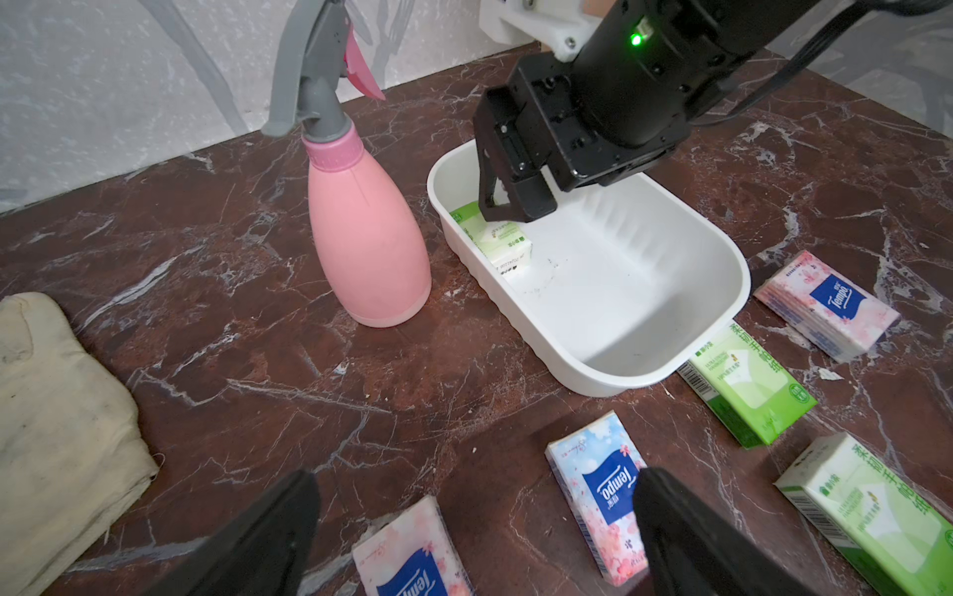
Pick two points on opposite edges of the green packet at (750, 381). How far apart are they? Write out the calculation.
True size ≈ 5.6 cm
Opposite edges: (715, 414), (775, 360)
Size in the image = √((775 - 715)² + (414 - 360)²) = 81 px
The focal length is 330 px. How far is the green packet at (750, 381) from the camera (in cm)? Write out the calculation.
Distance = focal length × true size / size in the image = 330 × 5.6 / 81 = 22.8 cm
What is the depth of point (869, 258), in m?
0.320
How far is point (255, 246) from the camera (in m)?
0.342
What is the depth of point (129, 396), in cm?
26.2
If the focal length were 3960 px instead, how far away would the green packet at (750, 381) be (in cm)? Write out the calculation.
Distance = focal length × true size / size in the image = 3960 × 5.6 / 81 = 273.8 cm
